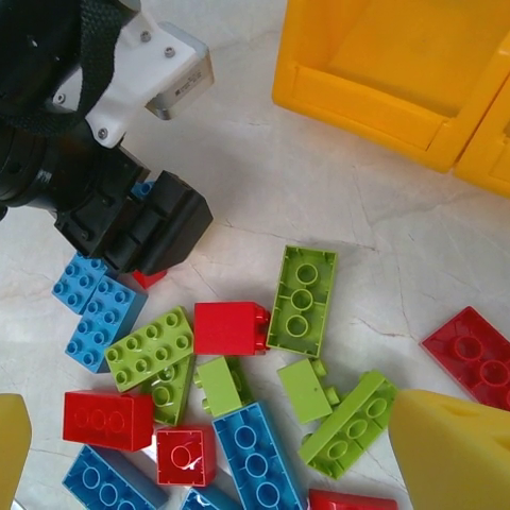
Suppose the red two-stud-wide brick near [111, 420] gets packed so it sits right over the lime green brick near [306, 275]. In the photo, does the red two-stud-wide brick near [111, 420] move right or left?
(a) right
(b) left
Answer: a
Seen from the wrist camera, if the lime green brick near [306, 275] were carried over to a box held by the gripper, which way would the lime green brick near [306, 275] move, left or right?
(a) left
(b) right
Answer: a
